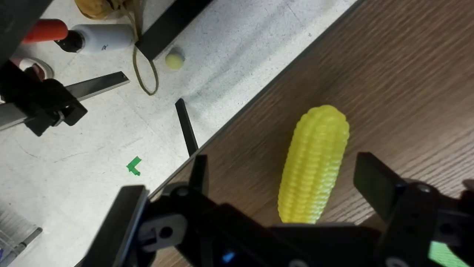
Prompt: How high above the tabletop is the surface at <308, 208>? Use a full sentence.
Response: Measured up from the tabletop, the surface at <308, 208> is at 0.042 metres.

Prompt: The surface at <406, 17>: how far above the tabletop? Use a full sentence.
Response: Relative to the tabletop, the height of the surface at <406, 17> is 0.000 metres.

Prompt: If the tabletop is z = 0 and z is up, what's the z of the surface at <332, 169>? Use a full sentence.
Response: The surface at <332, 169> is 0.042 metres above the tabletop.

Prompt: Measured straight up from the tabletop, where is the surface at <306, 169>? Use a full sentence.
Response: Relative to the tabletop, the height of the surface at <306, 169> is 0.042 metres.

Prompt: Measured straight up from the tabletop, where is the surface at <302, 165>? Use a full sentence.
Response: Measured up from the tabletop, the surface at <302, 165> is at 0.041 metres.

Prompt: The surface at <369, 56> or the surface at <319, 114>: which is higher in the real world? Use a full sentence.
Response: The one that's higher is the surface at <319, 114>.

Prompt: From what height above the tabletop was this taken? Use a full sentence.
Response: The lens's height over the tabletop is 0.204 metres.

